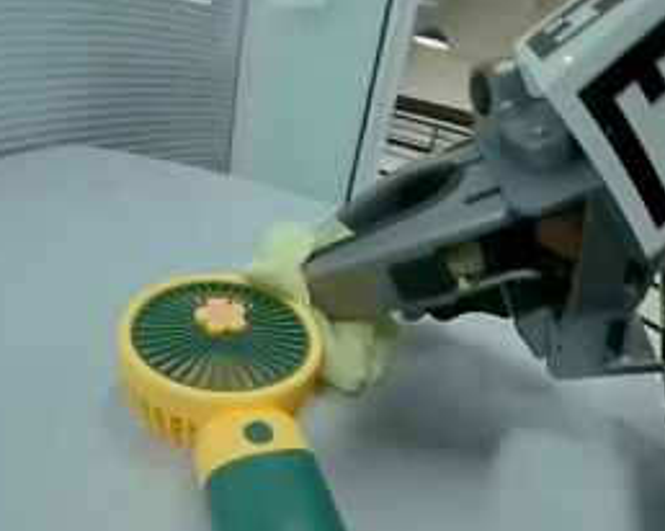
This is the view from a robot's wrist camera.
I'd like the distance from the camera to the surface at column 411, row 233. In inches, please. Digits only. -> 6.1
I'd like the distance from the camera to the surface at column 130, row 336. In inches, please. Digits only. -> 5.3
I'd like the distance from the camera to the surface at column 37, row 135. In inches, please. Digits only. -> 28.4
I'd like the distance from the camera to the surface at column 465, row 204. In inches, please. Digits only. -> 5.9
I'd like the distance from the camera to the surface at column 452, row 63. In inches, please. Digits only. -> 133.0
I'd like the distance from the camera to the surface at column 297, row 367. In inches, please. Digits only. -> 5.6
